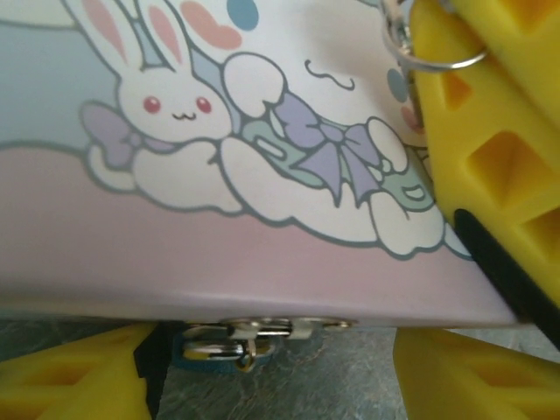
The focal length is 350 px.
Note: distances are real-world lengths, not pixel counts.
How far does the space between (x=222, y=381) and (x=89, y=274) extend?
86 millimetres

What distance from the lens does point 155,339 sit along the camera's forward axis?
0.084 m

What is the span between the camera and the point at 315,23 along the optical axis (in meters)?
0.062

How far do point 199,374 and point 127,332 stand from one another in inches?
1.21

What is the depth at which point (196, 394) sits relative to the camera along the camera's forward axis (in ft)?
0.328

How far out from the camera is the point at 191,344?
0.258ft

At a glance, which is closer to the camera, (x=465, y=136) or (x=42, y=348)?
(x=465, y=136)

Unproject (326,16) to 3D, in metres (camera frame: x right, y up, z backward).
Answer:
(0.010, 0.037, -0.064)

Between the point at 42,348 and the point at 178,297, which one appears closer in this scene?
the point at 178,297

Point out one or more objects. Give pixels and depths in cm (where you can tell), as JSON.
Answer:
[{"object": "small metal clasp", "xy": [280, 326]}, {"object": "key", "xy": [395, 31], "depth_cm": 4.9}, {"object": "padlock", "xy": [214, 354], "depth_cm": 7.9}, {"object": "thin wire ring", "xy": [437, 66]}]

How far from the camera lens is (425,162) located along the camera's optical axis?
0.211ft

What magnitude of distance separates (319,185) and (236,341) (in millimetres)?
48

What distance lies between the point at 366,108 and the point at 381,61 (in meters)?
0.016

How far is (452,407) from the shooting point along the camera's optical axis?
65 millimetres

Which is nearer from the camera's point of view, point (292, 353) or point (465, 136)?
point (465, 136)

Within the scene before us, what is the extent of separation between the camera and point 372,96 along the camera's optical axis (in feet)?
0.205

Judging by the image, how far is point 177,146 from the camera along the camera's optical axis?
0.040 meters

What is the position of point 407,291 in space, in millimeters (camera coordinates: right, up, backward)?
(19, -12, -50)
